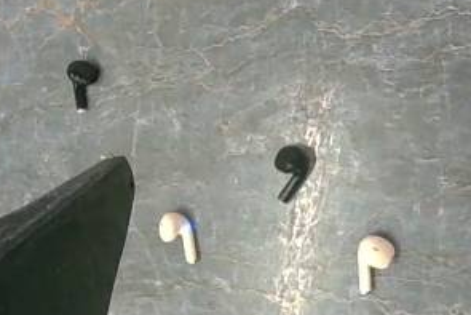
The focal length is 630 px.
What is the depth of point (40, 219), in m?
0.104
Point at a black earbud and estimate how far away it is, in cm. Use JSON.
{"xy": [294, 160], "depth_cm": 33.1}
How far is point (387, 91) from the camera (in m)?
0.323
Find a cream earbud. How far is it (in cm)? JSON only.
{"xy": [174, 224], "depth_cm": 35.5}
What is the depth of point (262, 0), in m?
0.348
